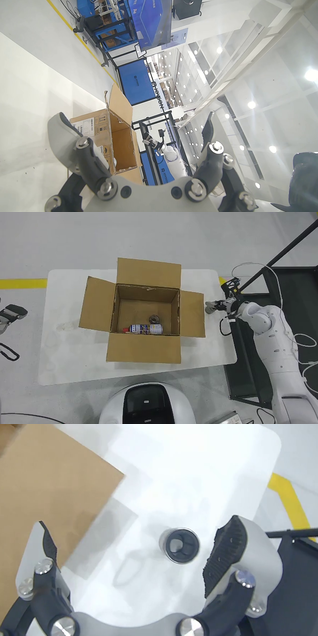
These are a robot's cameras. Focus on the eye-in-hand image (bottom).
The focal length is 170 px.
Q1. Jaw opening for the small black cylinder at (x=181, y=546)?
Options: 9.1 cm | 5.7 cm
A1. 5.7 cm

